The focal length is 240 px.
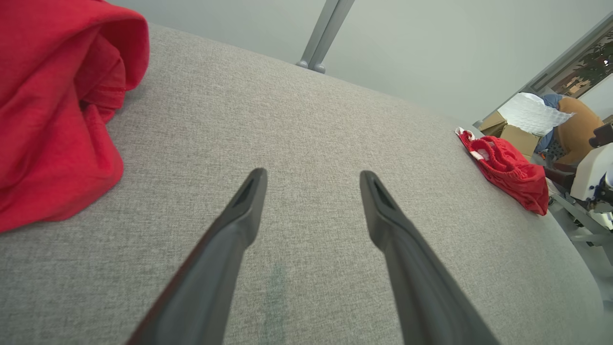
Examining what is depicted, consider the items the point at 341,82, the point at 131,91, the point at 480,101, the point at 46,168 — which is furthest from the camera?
the point at 480,101

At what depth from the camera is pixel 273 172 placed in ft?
0.628

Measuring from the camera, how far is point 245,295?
134mm

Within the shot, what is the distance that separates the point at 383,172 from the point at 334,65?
0.522 metres

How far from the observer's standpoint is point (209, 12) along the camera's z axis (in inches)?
18.72

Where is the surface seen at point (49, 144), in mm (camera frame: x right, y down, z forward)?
(-126, -10, 108)

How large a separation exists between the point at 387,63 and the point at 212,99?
639 millimetres

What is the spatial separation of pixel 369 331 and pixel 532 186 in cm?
37.2

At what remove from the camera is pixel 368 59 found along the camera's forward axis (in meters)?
0.679

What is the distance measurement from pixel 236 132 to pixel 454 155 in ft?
1.105

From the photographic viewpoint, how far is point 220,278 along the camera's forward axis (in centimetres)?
6.5

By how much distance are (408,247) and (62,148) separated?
0.531 feet

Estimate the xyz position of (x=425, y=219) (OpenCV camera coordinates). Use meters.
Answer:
(0.125, 0.056, 0.241)

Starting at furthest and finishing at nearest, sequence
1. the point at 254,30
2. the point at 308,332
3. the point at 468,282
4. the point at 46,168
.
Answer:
the point at 254,30 > the point at 468,282 > the point at 308,332 > the point at 46,168

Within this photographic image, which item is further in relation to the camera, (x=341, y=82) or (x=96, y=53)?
(x=341, y=82)

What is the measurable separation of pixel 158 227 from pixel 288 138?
0.424 feet

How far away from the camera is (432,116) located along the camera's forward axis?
441mm

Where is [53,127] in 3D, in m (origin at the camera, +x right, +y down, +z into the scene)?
(-0.124, -0.019, 0.108)

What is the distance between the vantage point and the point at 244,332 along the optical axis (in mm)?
124

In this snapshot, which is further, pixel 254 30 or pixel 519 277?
pixel 254 30

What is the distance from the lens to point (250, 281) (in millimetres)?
139

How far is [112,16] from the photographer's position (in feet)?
0.386

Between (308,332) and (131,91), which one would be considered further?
(131,91)
